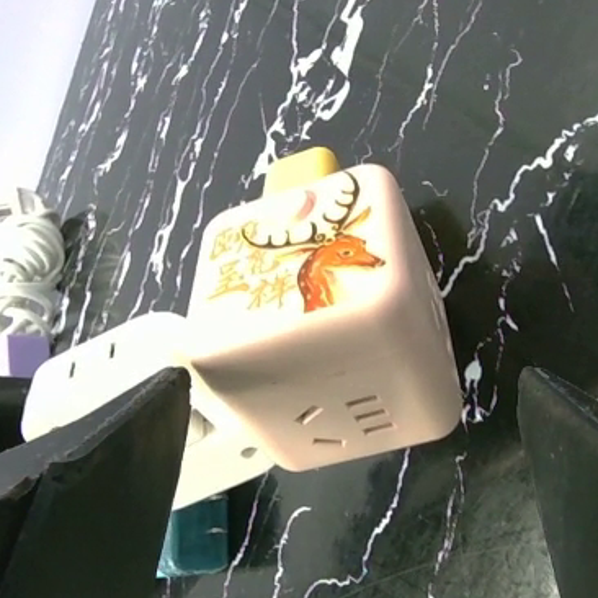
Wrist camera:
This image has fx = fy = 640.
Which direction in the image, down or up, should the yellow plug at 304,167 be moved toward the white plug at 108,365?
down
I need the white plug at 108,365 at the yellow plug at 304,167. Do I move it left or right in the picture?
right
